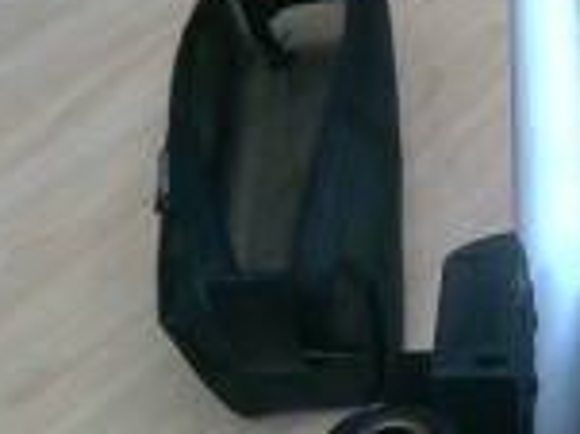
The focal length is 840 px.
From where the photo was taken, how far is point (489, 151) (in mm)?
333

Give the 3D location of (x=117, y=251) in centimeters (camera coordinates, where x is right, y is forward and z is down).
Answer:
(-6.3, 34.4, 1.4)

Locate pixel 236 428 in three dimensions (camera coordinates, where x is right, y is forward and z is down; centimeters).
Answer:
(-1.6, 27.4, 6.8)

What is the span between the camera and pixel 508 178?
0.320 meters

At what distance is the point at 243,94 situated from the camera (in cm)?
38.2

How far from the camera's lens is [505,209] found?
0.310 meters

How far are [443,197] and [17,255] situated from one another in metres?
0.166

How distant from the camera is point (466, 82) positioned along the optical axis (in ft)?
1.199

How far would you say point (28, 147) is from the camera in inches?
15.78

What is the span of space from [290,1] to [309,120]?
0.059 m

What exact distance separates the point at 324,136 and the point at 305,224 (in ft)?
0.096

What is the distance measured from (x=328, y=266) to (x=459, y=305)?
14.2cm

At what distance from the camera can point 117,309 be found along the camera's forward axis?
1.058 ft

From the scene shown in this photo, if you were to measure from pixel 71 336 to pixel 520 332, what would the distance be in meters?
0.260

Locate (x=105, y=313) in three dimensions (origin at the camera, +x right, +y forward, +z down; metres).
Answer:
(-0.064, 0.323, 0.035)

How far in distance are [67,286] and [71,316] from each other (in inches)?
0.63

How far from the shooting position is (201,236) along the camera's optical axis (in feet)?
0.788

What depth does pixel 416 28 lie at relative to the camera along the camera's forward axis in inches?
15.81
